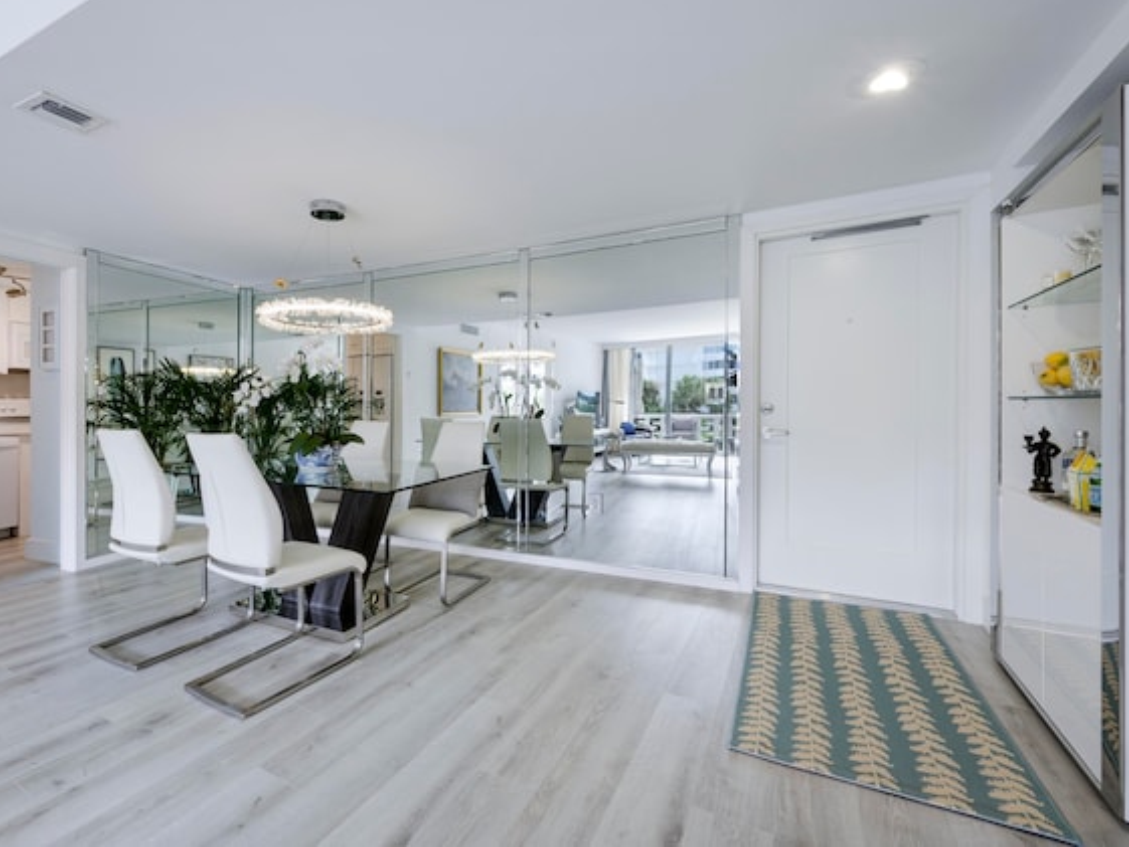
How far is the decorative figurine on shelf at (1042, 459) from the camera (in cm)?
221.5
